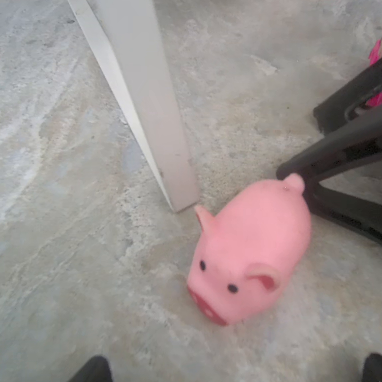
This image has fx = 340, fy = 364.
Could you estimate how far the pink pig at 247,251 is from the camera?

3.9 inches

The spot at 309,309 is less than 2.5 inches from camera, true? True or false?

false

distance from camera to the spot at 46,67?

8.3 inches

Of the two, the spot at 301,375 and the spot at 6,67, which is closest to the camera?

the spot at 301,375

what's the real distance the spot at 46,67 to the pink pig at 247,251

6.9 inches

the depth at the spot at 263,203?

4.2 inches

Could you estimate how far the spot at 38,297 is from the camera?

5.1 inches

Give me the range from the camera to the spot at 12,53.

8.9 inches

